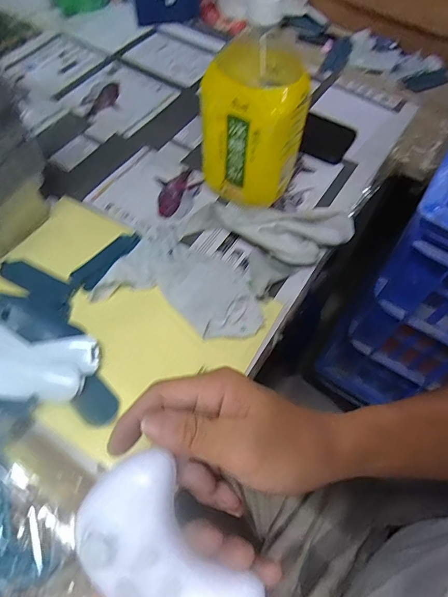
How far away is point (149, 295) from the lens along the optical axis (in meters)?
0.396

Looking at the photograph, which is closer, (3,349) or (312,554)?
(3,349)

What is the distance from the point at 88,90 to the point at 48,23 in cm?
20.9

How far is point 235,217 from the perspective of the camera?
0.421m

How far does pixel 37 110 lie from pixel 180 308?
1.225 ft

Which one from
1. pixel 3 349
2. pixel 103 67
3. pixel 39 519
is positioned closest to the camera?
pixel 39 519

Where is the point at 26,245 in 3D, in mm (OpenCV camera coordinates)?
(-211, -56, 423)

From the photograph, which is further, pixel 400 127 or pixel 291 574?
pixel 400 127

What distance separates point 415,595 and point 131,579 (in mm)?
210

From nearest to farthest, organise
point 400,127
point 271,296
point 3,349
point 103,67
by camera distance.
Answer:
point 3,349
point 271,296
point 400,127
point 103,67

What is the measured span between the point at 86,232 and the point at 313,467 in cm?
33.7

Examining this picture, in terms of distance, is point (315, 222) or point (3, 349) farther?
point (315, 222)

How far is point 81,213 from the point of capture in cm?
45.1

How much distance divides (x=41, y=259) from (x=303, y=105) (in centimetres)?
30.8

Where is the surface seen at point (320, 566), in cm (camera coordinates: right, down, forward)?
(10.2, 28.5, 42.0)

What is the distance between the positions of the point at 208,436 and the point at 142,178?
0.354m

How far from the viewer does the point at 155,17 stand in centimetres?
64.1

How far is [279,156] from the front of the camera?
0.402 metres

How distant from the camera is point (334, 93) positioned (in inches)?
23.35

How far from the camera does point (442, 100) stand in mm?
601

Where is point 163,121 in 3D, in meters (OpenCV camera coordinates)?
(-0.082, -0.238, 0.529)

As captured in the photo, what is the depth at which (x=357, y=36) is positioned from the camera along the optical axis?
2.170 ft

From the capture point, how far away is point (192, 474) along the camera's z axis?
24.6 centimetres
